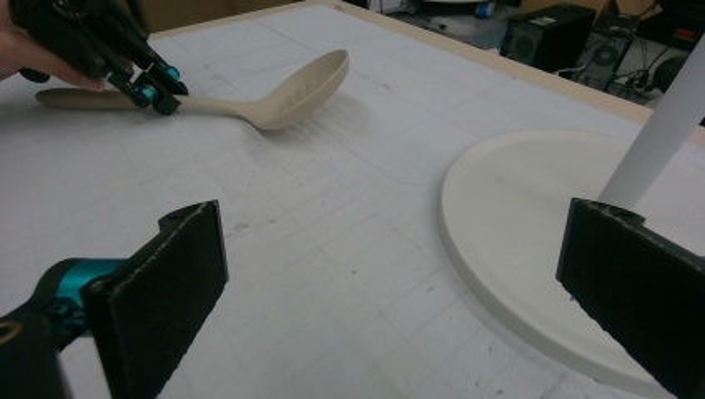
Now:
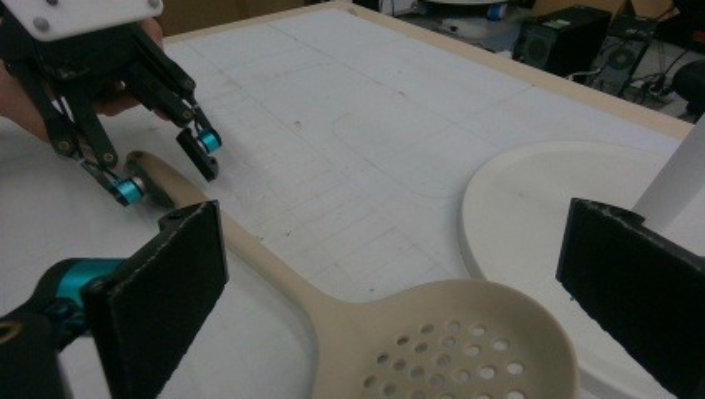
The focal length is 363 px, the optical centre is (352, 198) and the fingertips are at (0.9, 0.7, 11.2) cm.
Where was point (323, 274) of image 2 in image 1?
[306, 258]
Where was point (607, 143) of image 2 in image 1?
[583, 131]
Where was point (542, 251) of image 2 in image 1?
[521, 233]
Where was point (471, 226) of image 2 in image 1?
[450, 211]
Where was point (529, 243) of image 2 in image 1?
[507, 226]
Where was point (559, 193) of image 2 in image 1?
[537, 179]
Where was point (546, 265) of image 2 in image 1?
[523, 246]
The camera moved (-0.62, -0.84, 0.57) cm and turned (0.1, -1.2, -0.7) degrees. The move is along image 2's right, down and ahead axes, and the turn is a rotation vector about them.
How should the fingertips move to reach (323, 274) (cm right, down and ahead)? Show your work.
Match in image 1: (306, 258)
Lens distortion: small
With the camera's turn undone = (306, 258) rotated by (-0.1, 1.2, 0.7) degrees = (313, 258)
Parallax in y = 258 − 274 = -16 px
Pixels from centre = 258 − 198 = 60 px
Depth = (focal length × move down − pixels from centre × move ahead) / parallax = (363 × (-0.84) − 60 × 0.57) / (-16) = (-304.92 − 34.2) / (-16) = -339.12 / (-16) = 21.2 cm
Right of the camera = (x − centre x) × depth / focal length = (323 − 352) × 21.2 / 363 = -1.7 cm
Down from the camera = (y − centre y) × depth / focal length = (274 − 198) × 21.2 / 363 = 4.4 cm
Offset = (right, down, depth) − fingertips = (-1.7, 4.4, 21.2) − (0.9, 0.7, 11.2) = (-2.6, 3.7, 10.0) cm
Between the fingers? no
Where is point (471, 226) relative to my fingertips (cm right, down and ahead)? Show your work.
Match in image 1: (450, 211)
Lens distortion: small
With the camera's turn undone = (450, 211) rotated by (-0.1, 1.2, 0.7) degrees = (458, 213)
Parallax in x = 458 − 471 = -13 px
Pixels from centre = 458 − 352 = 106 px
Depth = (focal length × move right − pixels from centre × move ahead) / parallax = (363 × (-0.62) − 106 × 0.57) / (-13) = (-225.06 − 60.42) / (-13) = -285.48 / (-13) = 22.0 cm
Right of the camera = (x − centre x) × depth / focal length = (471 − 352) × 22.0 / 363 = 7.2 cm
Down from the camera = (y − centre y) × depth / focal length = (226 − 198) × 22.0 / 363 = 1.7 cm
Offset = (right, down, depth) − fingertips = (7.2, 1.7, 22.0) − (0.9, 0.7, 11.2) = (6.3, 1.0, 10.8) cm
Between the fingers? no
